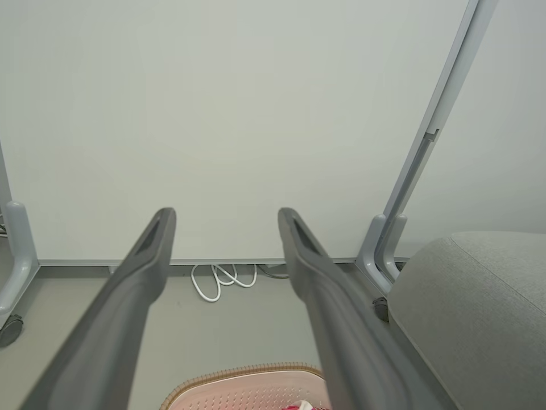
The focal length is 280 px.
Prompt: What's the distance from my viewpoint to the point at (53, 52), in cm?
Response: approx. 44.0 cm

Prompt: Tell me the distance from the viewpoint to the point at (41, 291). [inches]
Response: approx. 24.9 in

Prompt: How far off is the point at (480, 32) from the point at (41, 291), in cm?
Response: approx. 123.3 cm

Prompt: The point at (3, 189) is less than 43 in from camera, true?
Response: yes

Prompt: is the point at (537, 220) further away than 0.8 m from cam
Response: yes

